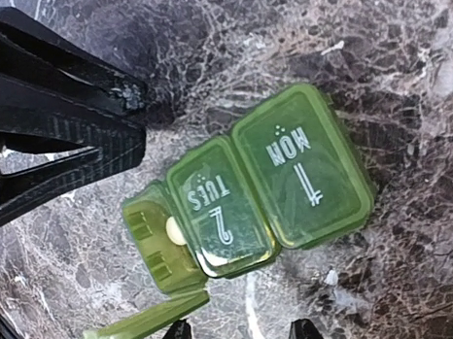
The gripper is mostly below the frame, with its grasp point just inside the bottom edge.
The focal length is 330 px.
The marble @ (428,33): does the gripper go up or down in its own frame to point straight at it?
up
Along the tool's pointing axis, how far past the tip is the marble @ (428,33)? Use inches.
1.3 inches
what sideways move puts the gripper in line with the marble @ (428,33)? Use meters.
0.057 meters right
